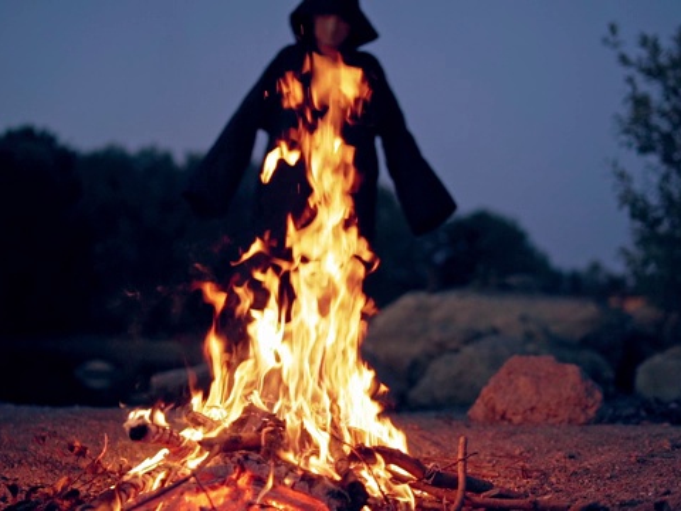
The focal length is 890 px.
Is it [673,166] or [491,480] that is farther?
[673,166]

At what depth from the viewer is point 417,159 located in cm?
595

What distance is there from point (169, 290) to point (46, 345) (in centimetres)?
1552

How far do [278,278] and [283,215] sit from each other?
492 mm

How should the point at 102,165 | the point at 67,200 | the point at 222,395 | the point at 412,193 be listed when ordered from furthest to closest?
the point at 102,165 > the point at 67,200 > the point at 412,193 > the point at 222,395

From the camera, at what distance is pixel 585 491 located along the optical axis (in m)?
4.29

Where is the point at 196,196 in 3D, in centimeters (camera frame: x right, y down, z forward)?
(-92, -38, 570)

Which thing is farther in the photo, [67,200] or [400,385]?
[67,200]

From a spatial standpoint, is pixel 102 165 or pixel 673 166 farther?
pixel 102 165

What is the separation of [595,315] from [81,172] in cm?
2118

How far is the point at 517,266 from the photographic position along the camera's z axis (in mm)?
24876

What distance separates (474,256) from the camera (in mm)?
21688

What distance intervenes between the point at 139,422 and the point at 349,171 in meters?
2.26

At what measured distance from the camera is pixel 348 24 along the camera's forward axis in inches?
219

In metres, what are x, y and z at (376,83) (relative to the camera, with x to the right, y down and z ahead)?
(0.23, -1.10, 5.71)

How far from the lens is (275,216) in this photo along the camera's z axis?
5.49 metres

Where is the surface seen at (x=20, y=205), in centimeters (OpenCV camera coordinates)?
(-831, -131, 2311)

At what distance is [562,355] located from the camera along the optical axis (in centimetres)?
1050

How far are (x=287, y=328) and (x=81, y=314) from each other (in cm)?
1958

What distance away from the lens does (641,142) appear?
11.6m

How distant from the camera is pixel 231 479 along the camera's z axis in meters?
3.67

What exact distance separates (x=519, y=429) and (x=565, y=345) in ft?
17.9

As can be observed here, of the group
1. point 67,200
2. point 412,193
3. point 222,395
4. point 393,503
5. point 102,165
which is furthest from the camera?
point 102,165
